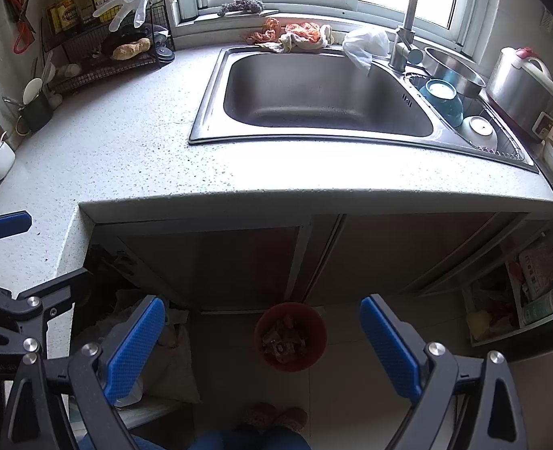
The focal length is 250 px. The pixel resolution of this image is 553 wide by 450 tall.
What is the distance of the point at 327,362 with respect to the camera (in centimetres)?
81.1

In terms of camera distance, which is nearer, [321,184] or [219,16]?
[321,184]

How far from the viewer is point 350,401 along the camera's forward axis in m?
0.724

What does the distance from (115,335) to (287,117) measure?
631 millimetres

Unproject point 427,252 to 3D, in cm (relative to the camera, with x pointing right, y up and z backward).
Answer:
(36.2, -6.3, -51.3)

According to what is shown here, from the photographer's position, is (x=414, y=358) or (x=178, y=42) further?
(x=178, y=42)

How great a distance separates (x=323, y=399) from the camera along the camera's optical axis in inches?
28.85

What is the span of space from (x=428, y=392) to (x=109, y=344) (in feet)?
0.352

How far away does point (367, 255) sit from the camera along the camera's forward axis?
488 mm

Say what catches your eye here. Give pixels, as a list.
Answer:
- red trash bin (291, 335)
- crumpled white plastic bag (365, 45)
- steel sink (209, 113)

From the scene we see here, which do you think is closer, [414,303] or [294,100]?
[294,100]

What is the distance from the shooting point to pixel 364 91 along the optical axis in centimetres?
54.0

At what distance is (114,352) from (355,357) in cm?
95.9

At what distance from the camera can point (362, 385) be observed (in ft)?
2.492

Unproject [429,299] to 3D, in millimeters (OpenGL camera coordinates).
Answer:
(697, -333, -928)

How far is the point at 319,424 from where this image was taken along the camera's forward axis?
67.5 cm

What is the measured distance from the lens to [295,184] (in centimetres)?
24.6

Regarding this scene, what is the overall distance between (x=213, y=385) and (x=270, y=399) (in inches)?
8.52
